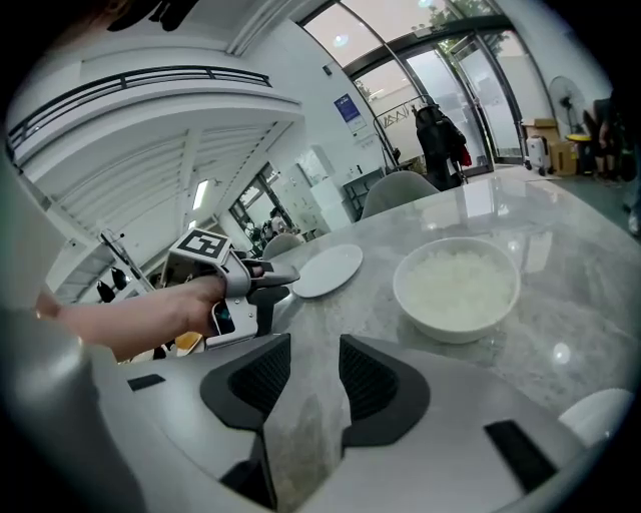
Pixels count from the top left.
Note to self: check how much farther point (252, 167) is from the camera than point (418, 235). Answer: It's 123.2 inches farther away.
